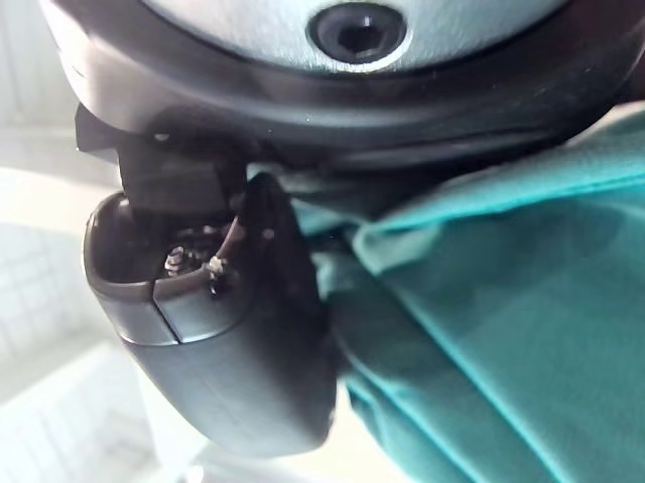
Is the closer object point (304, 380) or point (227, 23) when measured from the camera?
point (227, 23)

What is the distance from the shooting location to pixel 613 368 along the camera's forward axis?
6.5cm

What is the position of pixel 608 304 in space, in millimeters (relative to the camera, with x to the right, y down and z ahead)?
(62, 13, 67)

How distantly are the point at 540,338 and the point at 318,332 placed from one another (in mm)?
51

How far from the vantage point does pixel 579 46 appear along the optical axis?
0.144 feet

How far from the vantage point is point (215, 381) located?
0.07m

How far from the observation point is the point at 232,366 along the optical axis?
6.4 cm

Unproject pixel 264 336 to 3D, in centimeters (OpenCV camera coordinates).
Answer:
(-1.3, 1.9, 6.4)

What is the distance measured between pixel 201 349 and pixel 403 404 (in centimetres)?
5.0

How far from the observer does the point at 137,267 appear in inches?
2.39

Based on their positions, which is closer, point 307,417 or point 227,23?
point 227,23

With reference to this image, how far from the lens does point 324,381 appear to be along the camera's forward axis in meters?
0.08

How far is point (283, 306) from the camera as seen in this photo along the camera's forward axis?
0.222ft

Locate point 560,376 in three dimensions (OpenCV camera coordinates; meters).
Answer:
(0.051, 0.029, 0.067)

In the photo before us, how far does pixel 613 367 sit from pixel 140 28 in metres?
0.11

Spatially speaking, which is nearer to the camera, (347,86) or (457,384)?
(347,86)

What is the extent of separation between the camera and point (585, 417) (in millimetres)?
65

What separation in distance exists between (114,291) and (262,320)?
2.8 centimetres

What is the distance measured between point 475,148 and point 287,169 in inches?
1.58

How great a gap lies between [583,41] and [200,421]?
10.7 centimetres

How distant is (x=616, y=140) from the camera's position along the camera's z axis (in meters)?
0.06
